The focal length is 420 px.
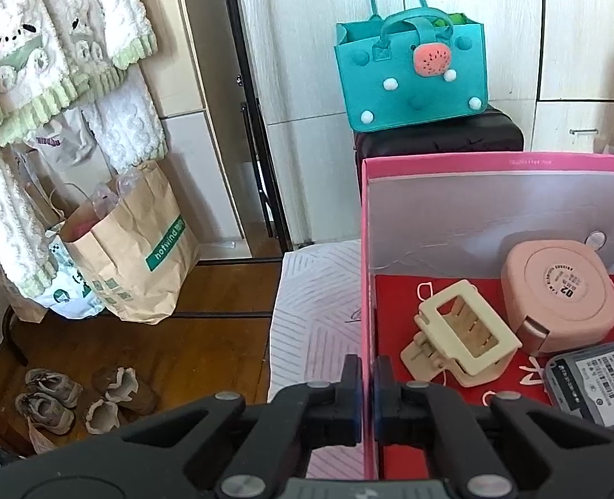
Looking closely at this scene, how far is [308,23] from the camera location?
0.833 m

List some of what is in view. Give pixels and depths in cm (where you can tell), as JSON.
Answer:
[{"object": "cream clip", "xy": [462, 334], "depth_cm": 20.7}, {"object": "pink case", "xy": [560, 286], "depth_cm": 21.4}, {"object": "thin pink cardboard box wall", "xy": [367, 314]}]

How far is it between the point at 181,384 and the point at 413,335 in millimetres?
967

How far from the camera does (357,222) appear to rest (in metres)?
1.160

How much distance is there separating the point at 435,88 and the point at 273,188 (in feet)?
1.658

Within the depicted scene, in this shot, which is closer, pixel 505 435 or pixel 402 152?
pixel 505 435

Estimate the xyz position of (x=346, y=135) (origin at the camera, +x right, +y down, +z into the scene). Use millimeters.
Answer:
(92, -281, 1005)

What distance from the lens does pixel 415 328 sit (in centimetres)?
23.9

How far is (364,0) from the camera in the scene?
79.8 centimetres

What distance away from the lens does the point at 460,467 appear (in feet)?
0.192

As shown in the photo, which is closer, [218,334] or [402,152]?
[402,152]

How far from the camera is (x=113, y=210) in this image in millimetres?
875

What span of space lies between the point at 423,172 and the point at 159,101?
99.2cm

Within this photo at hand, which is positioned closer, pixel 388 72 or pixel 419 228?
pixel 419 228

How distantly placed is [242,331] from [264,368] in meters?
0.159

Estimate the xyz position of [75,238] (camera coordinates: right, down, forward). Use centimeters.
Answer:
(-57.8, -3.3, 93.3)

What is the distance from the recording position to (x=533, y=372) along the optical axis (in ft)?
0.682

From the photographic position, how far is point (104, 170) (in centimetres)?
111.4
